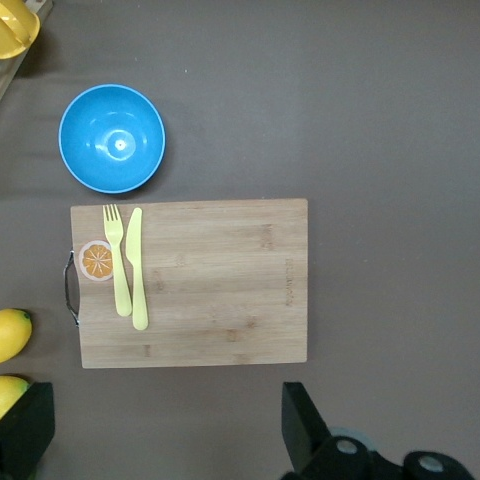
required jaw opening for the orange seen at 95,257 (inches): 1.7
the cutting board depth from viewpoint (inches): 21.4
